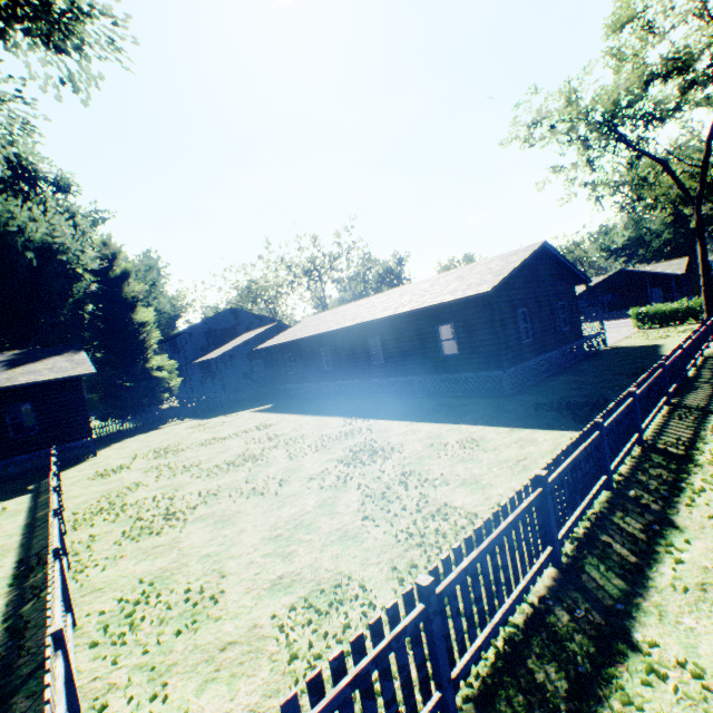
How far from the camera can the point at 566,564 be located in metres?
4.79

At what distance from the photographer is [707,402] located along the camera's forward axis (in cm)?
991

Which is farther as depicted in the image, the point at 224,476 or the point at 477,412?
the point at 477,412

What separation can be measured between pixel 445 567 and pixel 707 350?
21041 millimetres

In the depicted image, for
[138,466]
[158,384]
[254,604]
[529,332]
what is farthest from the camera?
[158,384]

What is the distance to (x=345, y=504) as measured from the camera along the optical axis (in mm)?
7848

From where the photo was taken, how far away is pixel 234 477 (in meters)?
11.2

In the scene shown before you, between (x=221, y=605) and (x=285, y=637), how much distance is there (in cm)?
145

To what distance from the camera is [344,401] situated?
2212cm

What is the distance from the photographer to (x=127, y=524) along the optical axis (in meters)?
9.05

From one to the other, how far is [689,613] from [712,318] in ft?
78.1

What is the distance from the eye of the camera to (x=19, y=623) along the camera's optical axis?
18.9 ft

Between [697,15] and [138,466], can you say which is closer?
[138,466]

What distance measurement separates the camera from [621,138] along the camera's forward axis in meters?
27.0

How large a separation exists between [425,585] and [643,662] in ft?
7.59

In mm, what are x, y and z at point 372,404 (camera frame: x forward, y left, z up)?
(19203, -870, -2610)

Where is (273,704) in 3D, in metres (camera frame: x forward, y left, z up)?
(3.61, 0.84, -3.52)

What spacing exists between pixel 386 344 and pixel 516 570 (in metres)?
16.4

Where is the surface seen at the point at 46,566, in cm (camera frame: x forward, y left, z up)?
(746, 649, -439)

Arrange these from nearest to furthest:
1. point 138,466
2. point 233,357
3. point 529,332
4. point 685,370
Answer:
point 685,370, point 138,466, point 529,332, point 233,357

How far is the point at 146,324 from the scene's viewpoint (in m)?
29.6

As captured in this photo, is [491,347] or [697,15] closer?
[491,347]

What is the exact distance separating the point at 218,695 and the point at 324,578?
1.91 m
